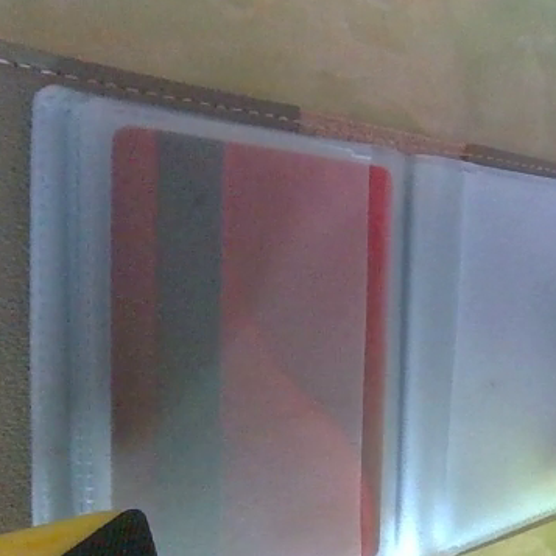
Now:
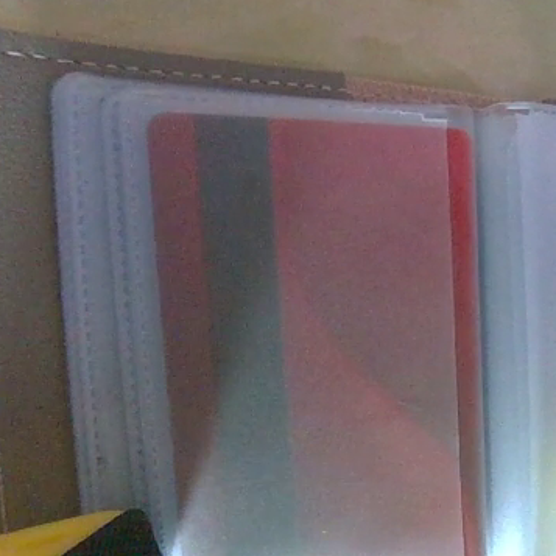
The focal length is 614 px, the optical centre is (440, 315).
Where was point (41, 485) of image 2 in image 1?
[3, 472]
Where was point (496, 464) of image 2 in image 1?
[411, 457]
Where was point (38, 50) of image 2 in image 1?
[23, 60]
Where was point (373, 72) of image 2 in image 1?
[327, 103]
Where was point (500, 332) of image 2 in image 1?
[423, 343]
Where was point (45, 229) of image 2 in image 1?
[24, 231]
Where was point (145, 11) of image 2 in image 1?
[125, 28]
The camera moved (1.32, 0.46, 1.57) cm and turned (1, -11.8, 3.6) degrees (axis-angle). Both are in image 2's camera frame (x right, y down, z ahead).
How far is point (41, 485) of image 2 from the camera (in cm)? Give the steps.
In image 1: (3, 472)
Lens distortion: too large to triangulate
Estimated depth ≈ 8.9 cm
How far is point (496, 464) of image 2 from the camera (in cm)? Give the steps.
In image 1: (411, 457)
Lens distortion: small
Corrected for the turn = (411, 457) rotated by (-1, 11.8, -3.6) degrees = (548, 468)
Disparity in x = 548 − 496 = 52 px
Pixels from centre = 548 − 440 = 108 px
Depth = (focal length × move right − pixels from centre × move ahead) ÷ disparity = (614 × 1.32 − 108 × 1.57) ÷ 52 = (810.48 − 169.56) ÷ 52 = 640.92 ÷ 52 = 12.3 cm
